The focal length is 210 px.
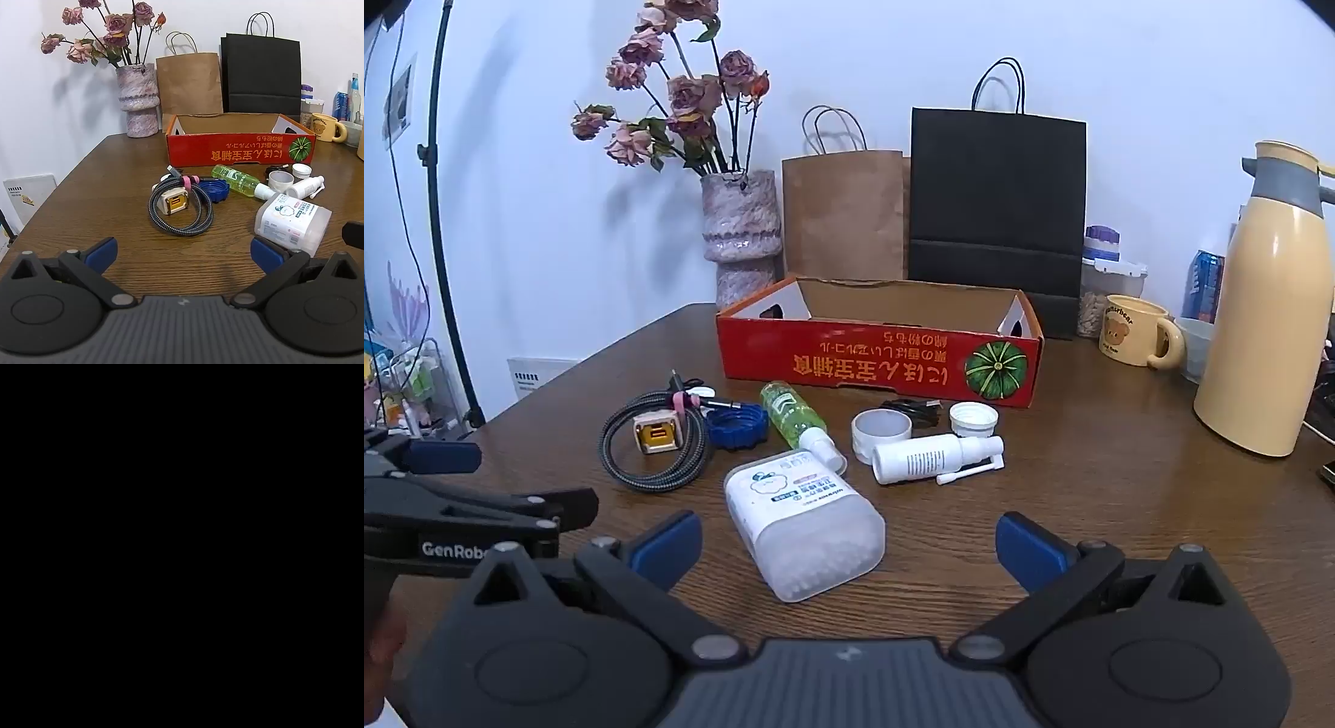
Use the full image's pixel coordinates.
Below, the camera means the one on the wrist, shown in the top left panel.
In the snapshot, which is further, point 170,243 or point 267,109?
point 267,109

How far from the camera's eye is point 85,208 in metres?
0.337

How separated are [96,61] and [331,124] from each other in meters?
0.760

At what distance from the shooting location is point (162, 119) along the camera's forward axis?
0.739m

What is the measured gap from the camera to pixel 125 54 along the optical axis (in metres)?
0.538

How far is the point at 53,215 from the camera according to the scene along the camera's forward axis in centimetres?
32.2

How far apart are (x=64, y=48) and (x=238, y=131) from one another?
74.2 cm

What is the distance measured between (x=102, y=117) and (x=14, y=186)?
2.321 ft

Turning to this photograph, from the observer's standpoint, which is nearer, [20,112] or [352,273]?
[352,273]

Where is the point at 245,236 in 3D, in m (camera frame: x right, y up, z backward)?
(0.081, -0.070, -0.252)

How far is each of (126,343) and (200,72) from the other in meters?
0.704

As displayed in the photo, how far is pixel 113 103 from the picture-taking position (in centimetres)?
72.9

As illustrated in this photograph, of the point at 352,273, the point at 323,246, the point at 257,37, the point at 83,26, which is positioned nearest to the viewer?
the point at 352,273

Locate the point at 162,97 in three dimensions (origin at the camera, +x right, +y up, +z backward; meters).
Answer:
(-0.067, 0.290, -0.675)

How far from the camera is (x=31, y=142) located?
0.797m

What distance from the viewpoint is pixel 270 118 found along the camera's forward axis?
59.7 centimetres

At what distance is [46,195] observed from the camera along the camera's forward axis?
0.924 meters

